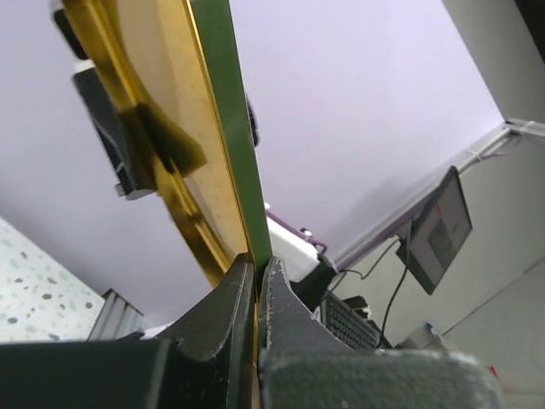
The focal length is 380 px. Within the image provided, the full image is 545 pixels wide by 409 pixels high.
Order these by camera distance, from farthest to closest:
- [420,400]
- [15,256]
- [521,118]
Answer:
[521,118]
[15,256]
[420,400]

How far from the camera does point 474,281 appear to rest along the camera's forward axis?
2.636m

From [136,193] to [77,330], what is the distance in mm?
565

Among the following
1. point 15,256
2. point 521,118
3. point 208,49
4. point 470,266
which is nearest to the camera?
point 208,49

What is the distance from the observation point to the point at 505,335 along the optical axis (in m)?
2.458

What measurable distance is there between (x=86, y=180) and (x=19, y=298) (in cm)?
24.7

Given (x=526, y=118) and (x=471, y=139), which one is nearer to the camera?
(x=471, y=139)

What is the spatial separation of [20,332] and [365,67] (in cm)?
76.2

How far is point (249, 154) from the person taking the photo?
0.365 feet

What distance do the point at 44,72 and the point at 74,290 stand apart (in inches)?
16.59

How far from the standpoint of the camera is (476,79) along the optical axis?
79.2 cm

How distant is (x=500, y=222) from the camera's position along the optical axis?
2.491 metres

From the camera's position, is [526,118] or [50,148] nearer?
[50,148]

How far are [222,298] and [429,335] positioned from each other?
292.9cm

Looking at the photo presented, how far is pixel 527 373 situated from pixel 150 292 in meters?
2.365

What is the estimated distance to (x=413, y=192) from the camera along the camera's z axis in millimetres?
860

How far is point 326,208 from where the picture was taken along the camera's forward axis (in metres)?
0.841

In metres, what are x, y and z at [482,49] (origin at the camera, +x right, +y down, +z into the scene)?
(1.210, -0.892, 2.147)

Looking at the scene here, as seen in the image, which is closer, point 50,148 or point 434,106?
point 50,148

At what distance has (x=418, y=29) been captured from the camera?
0.736 meters

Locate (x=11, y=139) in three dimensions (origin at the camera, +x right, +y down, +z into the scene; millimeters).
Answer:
(-497, -124, 728)

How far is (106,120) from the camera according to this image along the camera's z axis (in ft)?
0.821

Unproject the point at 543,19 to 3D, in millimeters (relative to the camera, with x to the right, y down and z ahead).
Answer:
(1494, -1022, 2042)
